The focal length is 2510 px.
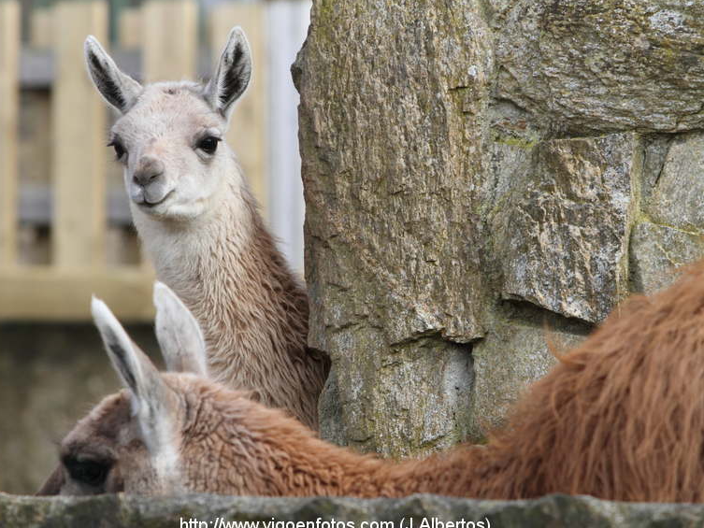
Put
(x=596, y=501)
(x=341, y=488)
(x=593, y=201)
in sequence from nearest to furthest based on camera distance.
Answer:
(x=596, y=501) → (x=341, y=488) → (x=593, y=201)

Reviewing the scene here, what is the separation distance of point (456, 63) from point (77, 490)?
265 centimetres

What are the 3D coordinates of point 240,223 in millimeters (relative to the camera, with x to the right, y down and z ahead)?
(-591, -213, 13341)

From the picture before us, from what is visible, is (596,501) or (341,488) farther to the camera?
(341,488)

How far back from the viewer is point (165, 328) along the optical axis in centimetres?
915

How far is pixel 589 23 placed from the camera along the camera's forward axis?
9.80 metres

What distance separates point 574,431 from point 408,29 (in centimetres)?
310

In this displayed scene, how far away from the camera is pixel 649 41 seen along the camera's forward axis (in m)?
9.64

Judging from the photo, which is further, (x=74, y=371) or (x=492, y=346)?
(x=74, y=371)

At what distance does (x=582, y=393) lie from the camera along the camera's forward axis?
7648 mm

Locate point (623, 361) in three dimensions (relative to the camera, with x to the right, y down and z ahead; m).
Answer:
(0.82, 0.29, 7.63)

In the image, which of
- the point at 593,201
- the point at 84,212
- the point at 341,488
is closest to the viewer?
the point at 341,488

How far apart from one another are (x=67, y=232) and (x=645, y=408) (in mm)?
12620

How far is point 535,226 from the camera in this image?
9.61 metres

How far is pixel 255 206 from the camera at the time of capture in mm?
13857

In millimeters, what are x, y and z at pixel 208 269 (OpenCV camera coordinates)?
(-733, 29, 12879)

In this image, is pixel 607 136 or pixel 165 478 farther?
pixel 607 136

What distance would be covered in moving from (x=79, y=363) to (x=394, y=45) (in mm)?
10611

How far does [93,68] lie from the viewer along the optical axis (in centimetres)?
1410

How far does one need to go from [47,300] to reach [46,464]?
1.72 meters

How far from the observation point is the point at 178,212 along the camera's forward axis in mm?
13026

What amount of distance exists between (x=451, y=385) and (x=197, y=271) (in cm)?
315

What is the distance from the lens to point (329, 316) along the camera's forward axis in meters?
10.5
